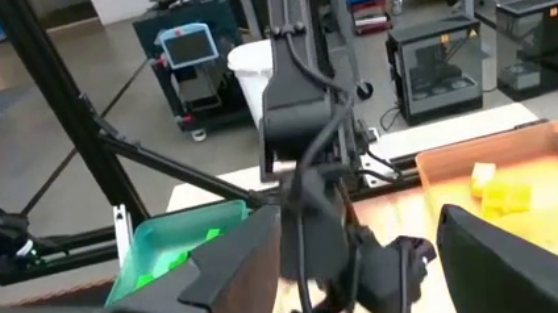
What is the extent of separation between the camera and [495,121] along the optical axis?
0.80 metres

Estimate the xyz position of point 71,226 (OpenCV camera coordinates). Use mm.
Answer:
(-1168, 399, 2554)

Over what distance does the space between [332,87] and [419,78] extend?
212.1 centimetres

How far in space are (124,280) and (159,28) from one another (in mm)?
2226

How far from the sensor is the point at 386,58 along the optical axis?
10.866ft

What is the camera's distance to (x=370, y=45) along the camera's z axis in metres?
3.65

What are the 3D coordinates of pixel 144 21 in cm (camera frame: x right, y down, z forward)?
(-78.9, -79.9, 259.5)

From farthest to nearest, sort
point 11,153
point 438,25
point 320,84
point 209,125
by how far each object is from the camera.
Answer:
point 11,153 → point 209,125 → point 438,25 → point 320,84

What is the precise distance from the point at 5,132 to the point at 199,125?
2.50 metres

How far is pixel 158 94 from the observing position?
156.04 inches

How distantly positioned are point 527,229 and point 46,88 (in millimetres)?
669

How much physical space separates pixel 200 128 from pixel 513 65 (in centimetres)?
200.6

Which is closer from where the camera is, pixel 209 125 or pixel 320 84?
pixel 320 84

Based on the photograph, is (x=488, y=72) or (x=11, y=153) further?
(x=11, y=153)

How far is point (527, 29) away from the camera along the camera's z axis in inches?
84.13

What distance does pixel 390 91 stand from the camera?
111.51 inches

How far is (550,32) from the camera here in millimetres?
2121

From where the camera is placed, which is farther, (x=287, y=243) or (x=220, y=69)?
(x=220, y=69)

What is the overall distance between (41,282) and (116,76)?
8.537ft

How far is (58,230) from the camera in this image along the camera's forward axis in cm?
255.4

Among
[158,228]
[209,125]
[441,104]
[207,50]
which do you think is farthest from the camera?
[209,125]

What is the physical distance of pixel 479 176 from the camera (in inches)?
24.82

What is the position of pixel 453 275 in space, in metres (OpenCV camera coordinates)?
(0.039, 0.027, 0.093)
